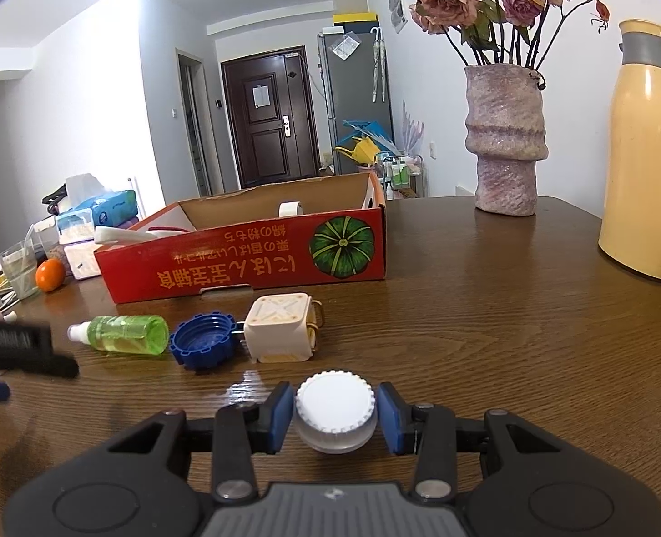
Query: So how far is the spot at (408, 190) from the spot at (458, 56) (inches)? Digits only.
Result: 38.1
Query: How far away from the viewer does the spot at (481, 169) sit (inches)? Digits only.
Result: 19.7
Query: Figure out the depth difference between the spot at (313, 77) and the closer spot at (296, 448)
Give it in inches. Digits only.
Result: 158.4
